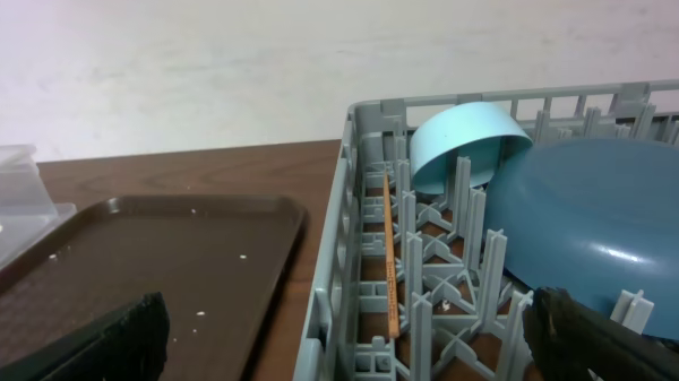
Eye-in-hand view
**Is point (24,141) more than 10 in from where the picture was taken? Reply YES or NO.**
YES

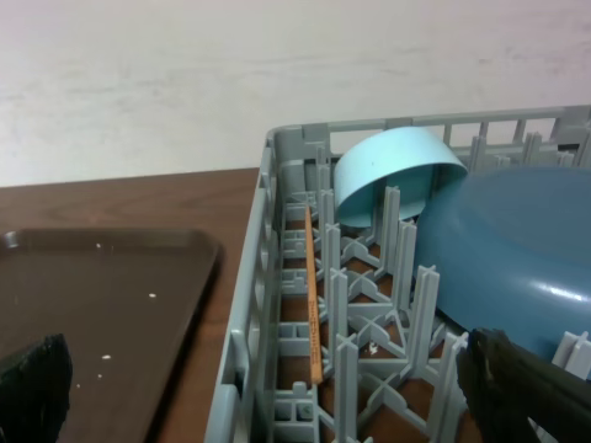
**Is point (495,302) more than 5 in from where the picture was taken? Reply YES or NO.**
YES

